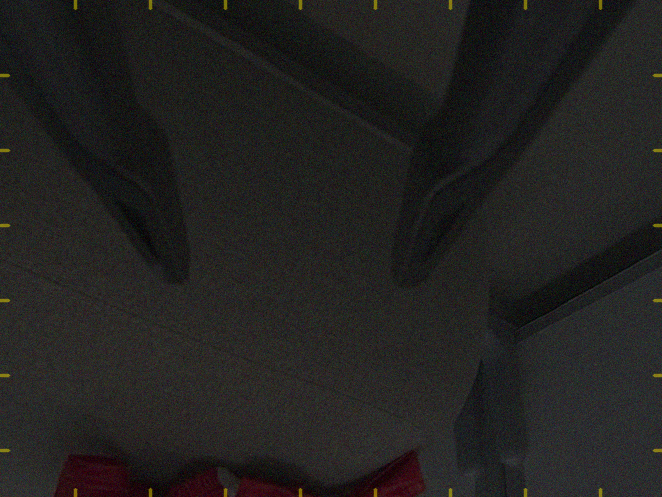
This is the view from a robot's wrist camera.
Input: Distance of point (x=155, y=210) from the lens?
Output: about 8.7 cm
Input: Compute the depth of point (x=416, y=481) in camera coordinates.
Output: about 35.3 cm
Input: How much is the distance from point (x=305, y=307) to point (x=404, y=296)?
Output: about 7.2 cm
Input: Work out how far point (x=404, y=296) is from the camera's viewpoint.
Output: about 33.7 cm
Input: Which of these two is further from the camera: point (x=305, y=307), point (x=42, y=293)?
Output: point (x=305, y=307)
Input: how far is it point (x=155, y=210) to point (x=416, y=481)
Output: about 33.1 cm
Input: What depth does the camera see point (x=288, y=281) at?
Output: about 30.0 cm
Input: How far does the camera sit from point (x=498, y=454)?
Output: about 58.8 cm
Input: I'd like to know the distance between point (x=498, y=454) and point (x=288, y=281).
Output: about 42.7 cm
